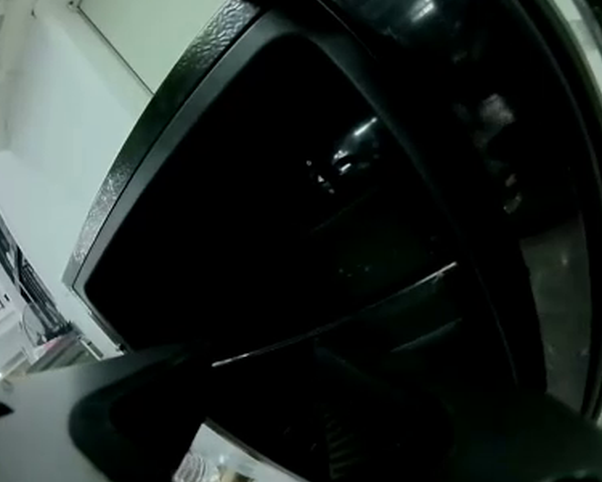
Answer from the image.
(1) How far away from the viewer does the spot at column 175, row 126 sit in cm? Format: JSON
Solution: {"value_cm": 11.5}
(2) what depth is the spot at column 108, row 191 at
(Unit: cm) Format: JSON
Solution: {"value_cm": 14.0}
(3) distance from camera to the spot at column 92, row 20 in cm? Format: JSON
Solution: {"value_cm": 67.6}
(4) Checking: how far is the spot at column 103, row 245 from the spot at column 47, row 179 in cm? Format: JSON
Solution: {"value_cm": 172.4}
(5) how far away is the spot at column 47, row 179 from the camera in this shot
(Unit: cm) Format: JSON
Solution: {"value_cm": 100.9}
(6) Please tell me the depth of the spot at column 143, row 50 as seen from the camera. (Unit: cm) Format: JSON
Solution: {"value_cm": 75.7}
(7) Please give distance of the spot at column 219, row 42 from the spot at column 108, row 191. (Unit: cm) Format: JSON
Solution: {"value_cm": 13.1}
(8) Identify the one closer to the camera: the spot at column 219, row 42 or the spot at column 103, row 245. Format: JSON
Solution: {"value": "spot at column 219, row 42"}
